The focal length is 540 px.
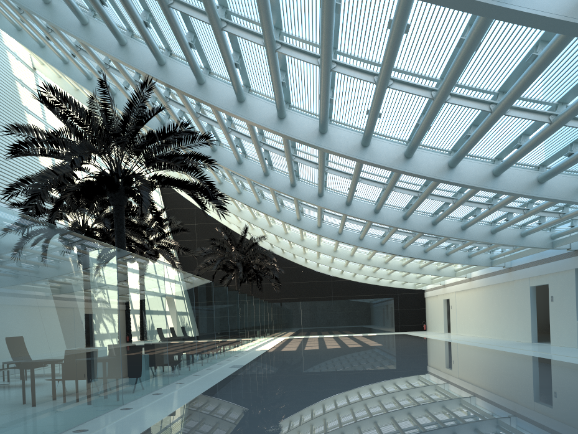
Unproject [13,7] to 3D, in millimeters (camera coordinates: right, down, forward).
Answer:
(-7492, -5580, 16329)

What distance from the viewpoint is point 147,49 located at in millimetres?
12822

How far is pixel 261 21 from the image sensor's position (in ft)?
28.5

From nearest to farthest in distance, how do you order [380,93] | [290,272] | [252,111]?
[380,93] < [252,111] < [290,272]

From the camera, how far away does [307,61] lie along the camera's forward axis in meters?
9.47

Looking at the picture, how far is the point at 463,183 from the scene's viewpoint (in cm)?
1194

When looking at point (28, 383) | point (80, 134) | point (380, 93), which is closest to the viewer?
point (28, 383)

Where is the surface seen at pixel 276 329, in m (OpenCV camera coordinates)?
(-0.96, 8.44, 40.62)

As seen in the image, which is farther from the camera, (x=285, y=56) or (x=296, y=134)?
(x=296, y=134)

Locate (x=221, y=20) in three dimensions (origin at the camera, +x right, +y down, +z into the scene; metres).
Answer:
(-1.09, -3.11, 9.63)

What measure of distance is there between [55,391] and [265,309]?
94.4 feet

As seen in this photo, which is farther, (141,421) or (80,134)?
(80,134)

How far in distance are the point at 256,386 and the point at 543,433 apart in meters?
6.47

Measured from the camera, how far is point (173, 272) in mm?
12732

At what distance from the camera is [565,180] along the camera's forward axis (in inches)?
466

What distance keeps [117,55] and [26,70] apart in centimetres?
1477

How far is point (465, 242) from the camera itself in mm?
20858

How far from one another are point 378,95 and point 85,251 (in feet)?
17.5

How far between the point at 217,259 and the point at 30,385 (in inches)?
949

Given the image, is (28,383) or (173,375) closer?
(28,383)

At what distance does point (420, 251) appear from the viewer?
23814mm

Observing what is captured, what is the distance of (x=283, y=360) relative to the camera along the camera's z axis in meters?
17.6

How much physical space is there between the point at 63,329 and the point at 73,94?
21.2 m
